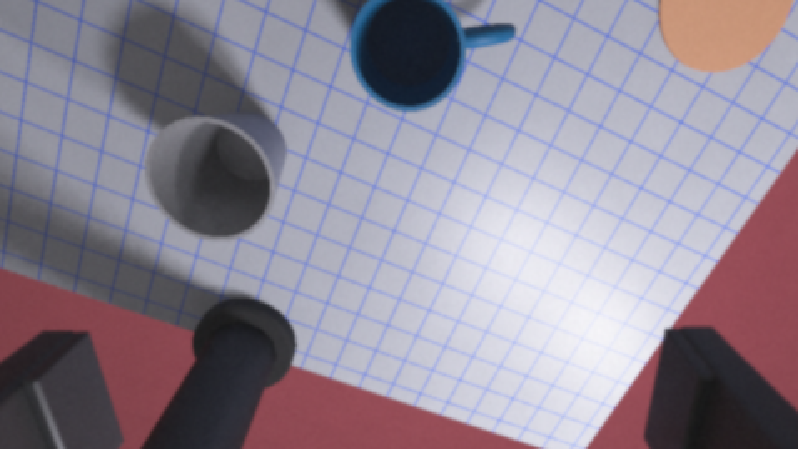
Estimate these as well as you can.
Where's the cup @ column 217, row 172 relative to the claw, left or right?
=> left
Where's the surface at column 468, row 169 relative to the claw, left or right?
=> right
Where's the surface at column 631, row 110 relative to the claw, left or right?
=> right
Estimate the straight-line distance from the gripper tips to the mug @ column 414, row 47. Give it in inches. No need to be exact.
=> 15
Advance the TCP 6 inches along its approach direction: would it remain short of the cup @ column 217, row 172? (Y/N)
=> Y
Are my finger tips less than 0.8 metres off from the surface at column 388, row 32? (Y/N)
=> Y
